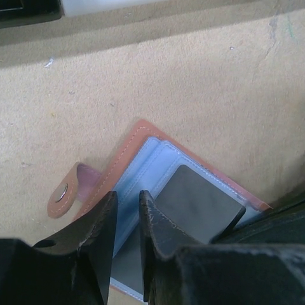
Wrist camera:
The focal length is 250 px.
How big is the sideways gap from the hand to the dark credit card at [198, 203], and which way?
About 1.8 inches to the right.
